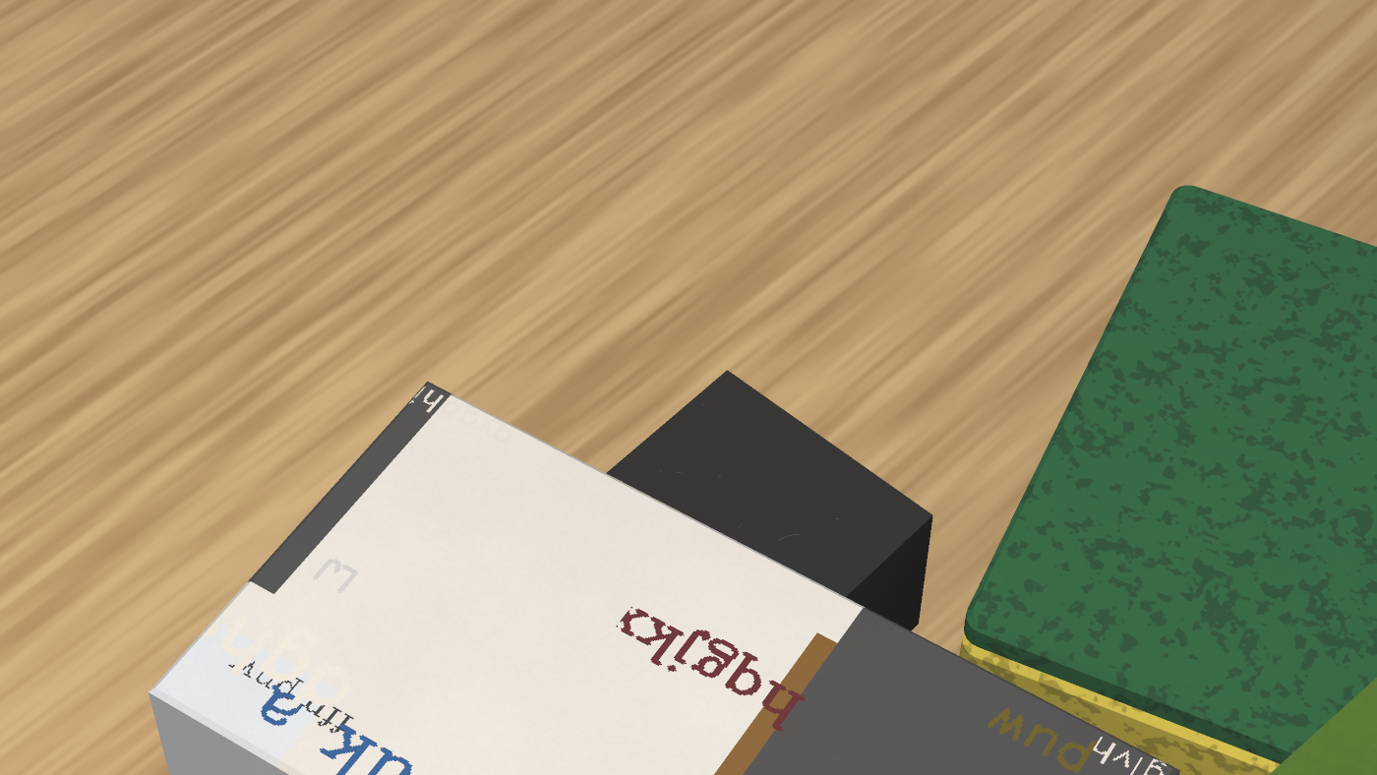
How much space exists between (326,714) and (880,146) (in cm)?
21.4

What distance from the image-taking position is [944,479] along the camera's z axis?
50.2cm

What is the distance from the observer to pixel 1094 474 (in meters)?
0.456

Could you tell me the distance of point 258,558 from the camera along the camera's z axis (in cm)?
48.9

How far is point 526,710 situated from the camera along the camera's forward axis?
1.257 ft

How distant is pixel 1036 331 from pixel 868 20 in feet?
0.291

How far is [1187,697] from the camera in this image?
42.9 centimetres

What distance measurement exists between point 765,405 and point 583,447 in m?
0.047

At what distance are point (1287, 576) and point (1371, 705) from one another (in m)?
0.175

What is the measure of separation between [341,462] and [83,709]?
66 mm

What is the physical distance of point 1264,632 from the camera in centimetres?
43.7

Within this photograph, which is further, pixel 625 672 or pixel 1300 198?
pixel 1300 198

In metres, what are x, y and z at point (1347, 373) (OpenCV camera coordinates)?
(0.112, -0.002, 0.470)

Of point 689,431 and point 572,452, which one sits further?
point 572,452

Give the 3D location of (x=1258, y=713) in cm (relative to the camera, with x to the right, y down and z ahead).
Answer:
(8.8, 5.0, 42.8)

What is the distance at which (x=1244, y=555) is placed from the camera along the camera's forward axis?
446mm

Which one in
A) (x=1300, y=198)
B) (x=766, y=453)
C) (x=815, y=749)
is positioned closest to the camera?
(x=815, y=749)

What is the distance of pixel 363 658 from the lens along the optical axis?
0.388m

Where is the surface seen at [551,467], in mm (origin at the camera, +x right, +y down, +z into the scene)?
(-20, 12, 410)

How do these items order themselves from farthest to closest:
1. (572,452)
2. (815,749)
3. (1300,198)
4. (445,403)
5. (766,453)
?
(1300,198) → (572,452) → (766,453) → (445,403) → (815,749)

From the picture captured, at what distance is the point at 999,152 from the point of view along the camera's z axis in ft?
1.814

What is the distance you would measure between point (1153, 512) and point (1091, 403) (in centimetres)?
2.4

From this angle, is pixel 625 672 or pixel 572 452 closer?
pixel 625 672
